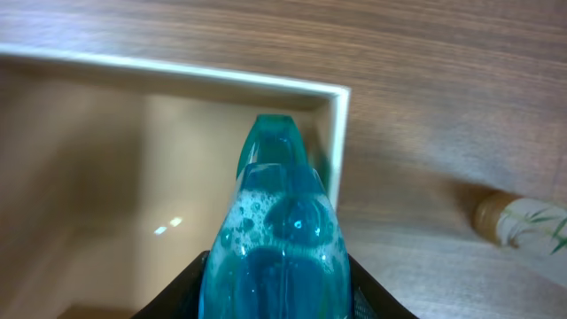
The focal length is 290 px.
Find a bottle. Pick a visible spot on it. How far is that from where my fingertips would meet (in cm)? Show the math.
Where the fingertips would meet: at (280, 264), depth ≈ 9.5 cm
Bottle: at (520, 222), depth ≈ 20.1 cm
Forward = object depth - fingertip depth = 20.1 - 9.5 = 10.6 cm
Right of the fingertips ≈ 17.0 cm
Down from the fingertips ≈ 1.1 cm
Distance = sqrt(forward^2 + right^2 + down^2) = sqrt(10.6^2 + 17.0^2 + 1.1^2) = 20.1 cm
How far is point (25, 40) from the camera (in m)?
0.221
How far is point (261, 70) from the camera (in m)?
0.230
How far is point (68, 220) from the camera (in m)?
0.232
